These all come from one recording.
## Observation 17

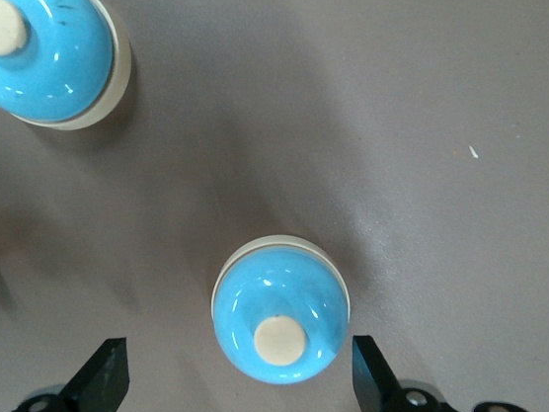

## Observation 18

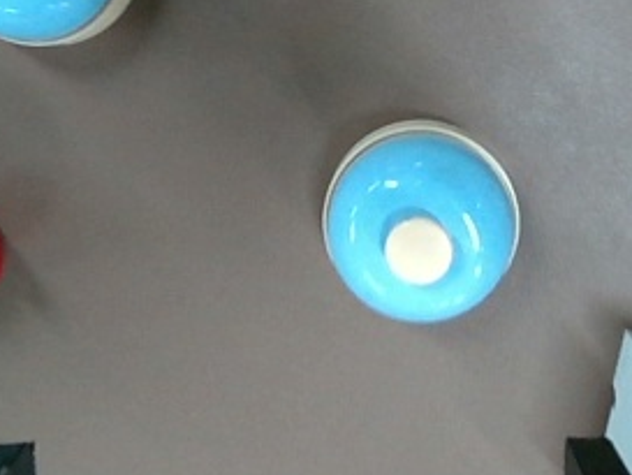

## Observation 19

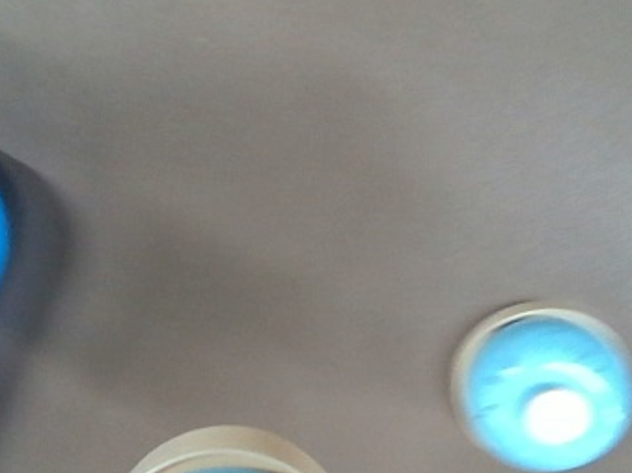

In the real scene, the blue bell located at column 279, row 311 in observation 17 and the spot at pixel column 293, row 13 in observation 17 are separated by 13 centimeters, point to point.
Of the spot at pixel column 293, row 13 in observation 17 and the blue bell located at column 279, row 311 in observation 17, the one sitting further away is the spot at pixel column 293, row 13 in observation 17.
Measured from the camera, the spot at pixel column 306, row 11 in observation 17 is 17 centimeters away.
